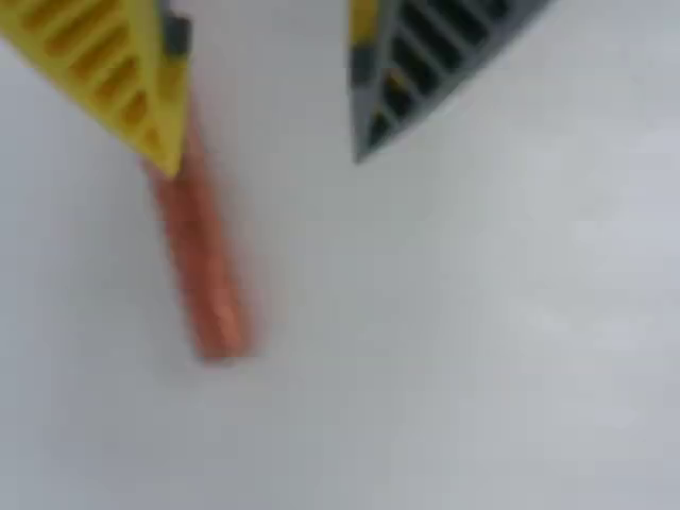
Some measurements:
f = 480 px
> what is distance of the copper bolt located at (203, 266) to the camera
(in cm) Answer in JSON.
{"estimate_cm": 16.9}
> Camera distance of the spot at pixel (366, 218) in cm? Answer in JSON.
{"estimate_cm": 18.0}
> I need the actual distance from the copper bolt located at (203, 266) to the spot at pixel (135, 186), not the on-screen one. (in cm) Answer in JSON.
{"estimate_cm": 4.0}
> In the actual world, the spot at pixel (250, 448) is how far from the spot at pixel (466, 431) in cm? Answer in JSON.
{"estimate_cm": 7.6}
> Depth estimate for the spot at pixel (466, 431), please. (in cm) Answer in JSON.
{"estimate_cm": 17.1}
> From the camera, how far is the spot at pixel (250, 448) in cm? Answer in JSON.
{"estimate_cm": 16.5}
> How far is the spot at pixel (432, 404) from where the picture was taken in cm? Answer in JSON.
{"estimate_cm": 17.2}
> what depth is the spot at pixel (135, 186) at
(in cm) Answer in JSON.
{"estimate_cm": 17.6}
